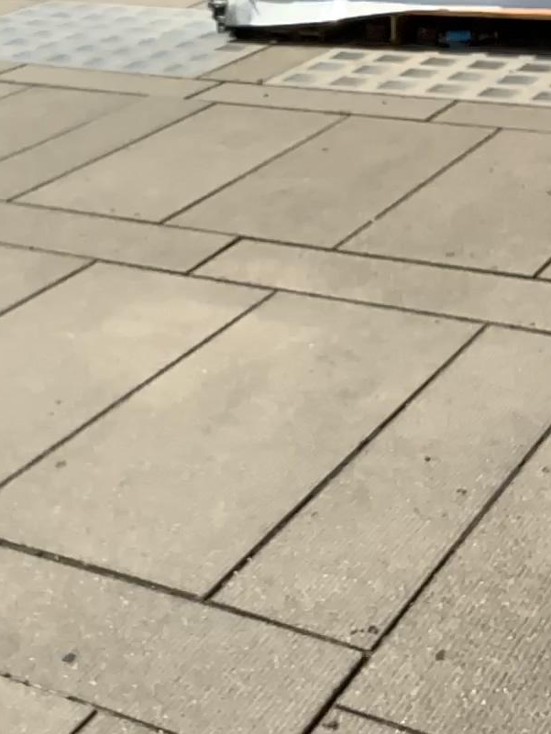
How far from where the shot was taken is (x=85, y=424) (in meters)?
4.03

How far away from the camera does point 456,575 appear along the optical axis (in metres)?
3.30

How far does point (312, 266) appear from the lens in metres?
4.98

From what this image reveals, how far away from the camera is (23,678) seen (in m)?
3.03

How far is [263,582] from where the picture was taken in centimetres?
330

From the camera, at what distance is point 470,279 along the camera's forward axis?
4.83 meters

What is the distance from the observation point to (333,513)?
3.56m

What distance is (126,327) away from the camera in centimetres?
458

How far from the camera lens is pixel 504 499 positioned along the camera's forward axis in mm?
3587
